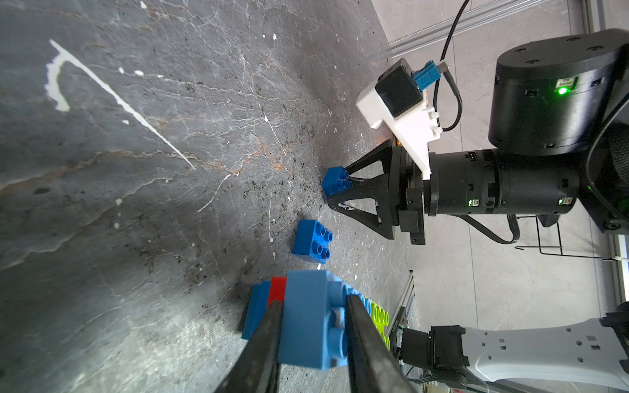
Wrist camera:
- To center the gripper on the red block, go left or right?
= left
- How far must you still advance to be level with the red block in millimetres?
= 28
